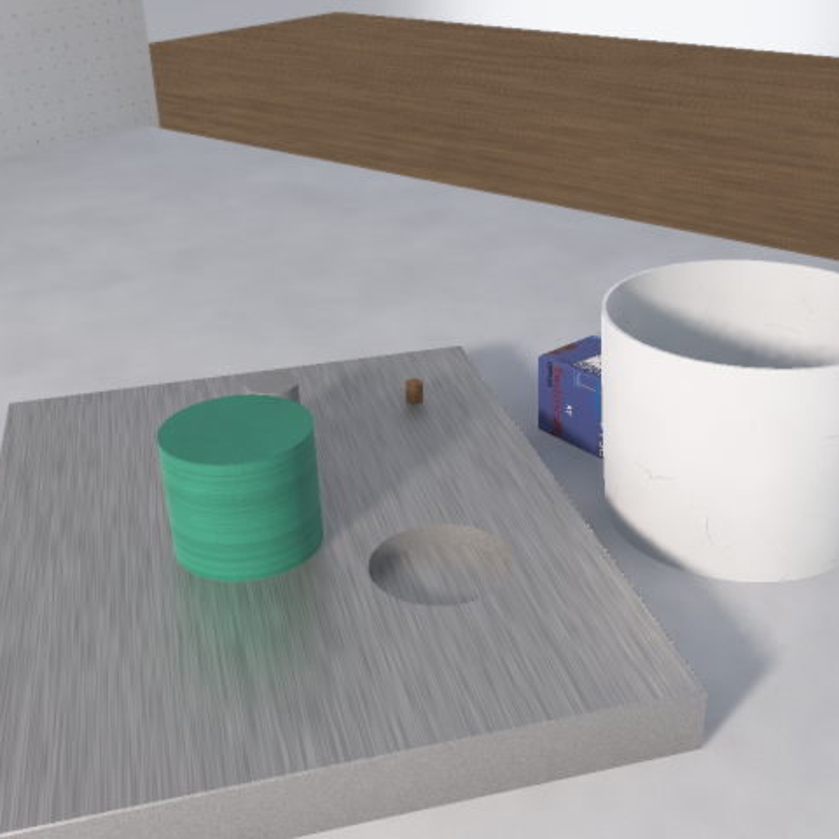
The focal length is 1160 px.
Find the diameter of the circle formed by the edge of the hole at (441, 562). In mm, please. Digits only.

39

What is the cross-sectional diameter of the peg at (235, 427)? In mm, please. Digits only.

41

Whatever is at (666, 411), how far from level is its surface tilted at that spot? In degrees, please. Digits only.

88

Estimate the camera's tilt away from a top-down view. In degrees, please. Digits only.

64

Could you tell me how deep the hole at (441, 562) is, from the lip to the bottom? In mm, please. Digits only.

6

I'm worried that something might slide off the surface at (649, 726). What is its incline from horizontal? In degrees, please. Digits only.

90

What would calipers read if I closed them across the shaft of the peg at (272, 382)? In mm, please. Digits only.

17

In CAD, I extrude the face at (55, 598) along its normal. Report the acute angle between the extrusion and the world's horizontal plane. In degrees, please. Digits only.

90

